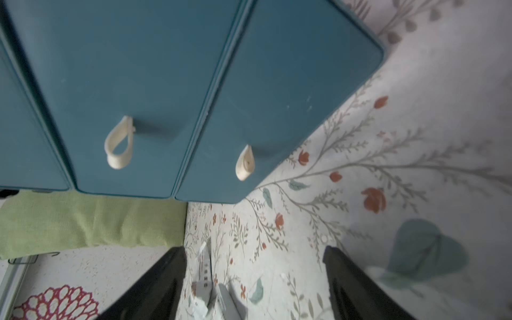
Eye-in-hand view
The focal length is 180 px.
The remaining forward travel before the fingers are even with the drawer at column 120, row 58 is 2.0 cm.
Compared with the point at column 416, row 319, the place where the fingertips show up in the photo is higher.
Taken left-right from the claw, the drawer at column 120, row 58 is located 5.7 cm left.
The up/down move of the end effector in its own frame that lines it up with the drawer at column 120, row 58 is 8.9 cm up.
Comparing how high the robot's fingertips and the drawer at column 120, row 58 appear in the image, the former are lower.
